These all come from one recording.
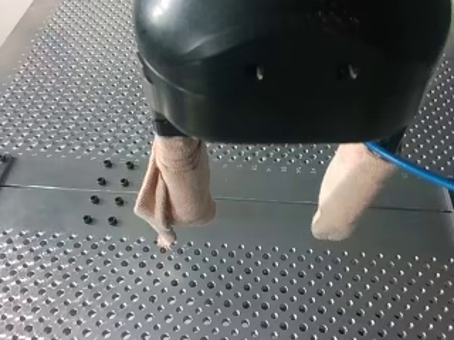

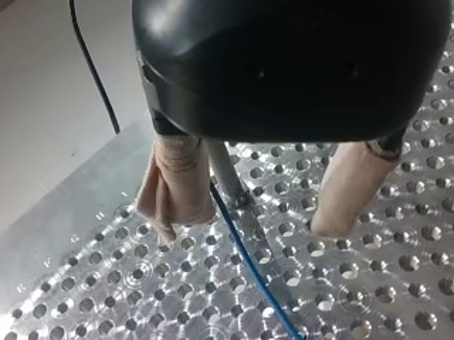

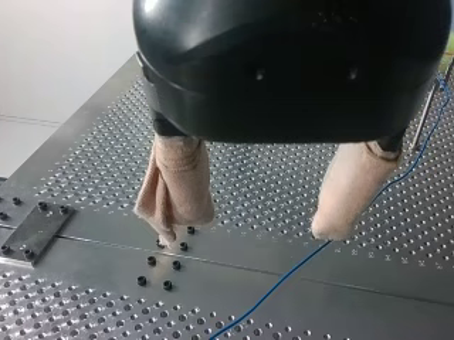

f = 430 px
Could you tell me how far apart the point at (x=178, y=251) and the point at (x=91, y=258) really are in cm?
Somewhere around 10.3 centimetres.
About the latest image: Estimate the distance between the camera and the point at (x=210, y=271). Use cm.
Approximately 50.8 centimetres.
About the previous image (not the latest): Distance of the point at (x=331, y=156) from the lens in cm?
25.5 centimetres, roughly.
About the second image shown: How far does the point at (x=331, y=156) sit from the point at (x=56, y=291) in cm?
roughly 17.6 centimetres
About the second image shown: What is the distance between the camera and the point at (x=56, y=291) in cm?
24.6 centimetres.
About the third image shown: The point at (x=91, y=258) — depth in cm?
About 52.2 centimetres from the camera.
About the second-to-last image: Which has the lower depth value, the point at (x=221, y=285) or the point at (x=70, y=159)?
It's the point at (x=221, y=285).
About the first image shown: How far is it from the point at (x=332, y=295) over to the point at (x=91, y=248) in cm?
They're about 28.3 centimetres apart.
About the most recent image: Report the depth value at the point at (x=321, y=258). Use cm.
Roughly 52.7 centimetres from the viewpoint.
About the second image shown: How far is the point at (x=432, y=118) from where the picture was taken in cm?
Approximately 25.4 centimetres.
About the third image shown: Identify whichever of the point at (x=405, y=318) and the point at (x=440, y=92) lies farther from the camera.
Looks like the point at (x=440, y=92).
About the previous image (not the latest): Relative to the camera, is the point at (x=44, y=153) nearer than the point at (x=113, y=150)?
no
